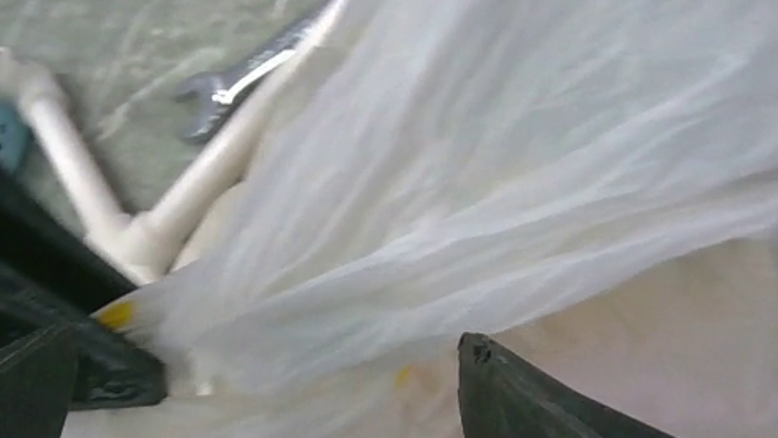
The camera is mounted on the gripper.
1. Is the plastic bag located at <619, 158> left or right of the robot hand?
right
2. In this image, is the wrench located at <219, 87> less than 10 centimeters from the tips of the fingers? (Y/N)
N
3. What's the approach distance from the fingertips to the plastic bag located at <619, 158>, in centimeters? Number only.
3.0
